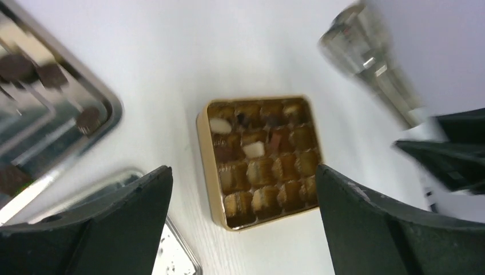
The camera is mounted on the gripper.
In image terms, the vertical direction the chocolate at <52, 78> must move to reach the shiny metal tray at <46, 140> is down.
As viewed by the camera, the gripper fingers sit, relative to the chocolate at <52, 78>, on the right.
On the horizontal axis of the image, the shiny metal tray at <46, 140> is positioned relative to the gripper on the left.
